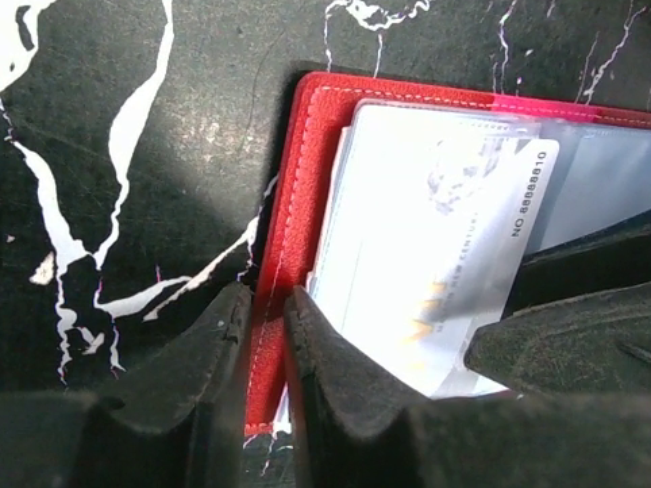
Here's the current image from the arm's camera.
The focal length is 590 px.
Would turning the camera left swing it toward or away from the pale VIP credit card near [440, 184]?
away from
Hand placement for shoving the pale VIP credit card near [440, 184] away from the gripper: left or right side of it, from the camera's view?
left
